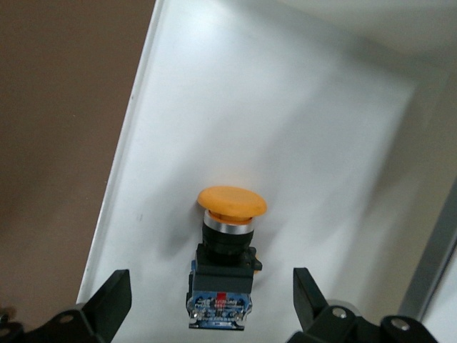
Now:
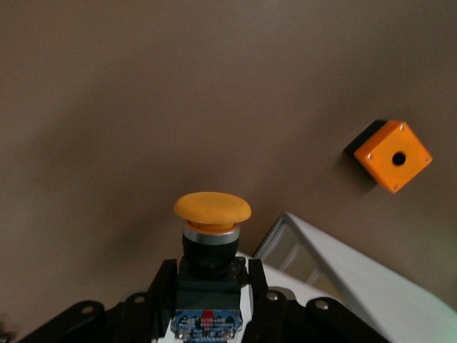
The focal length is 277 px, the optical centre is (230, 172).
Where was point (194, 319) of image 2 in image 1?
moved
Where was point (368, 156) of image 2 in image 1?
out of view
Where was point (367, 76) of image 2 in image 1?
out of view
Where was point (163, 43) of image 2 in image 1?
out of view
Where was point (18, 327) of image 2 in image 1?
[16, 300]
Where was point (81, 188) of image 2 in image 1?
[51, 102]
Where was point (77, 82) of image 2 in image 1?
out of view
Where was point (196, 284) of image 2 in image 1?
moved
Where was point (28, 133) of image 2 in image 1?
out of view
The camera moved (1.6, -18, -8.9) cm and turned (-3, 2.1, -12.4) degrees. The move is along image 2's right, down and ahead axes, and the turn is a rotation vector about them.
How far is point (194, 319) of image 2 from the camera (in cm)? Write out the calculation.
In image 1: it moved, so can't triangulate
Depth: about 14.0 cm
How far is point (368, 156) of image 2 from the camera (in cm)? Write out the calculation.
In image 1: out of view, so can't triangulate
Depth: about 38.7 cm
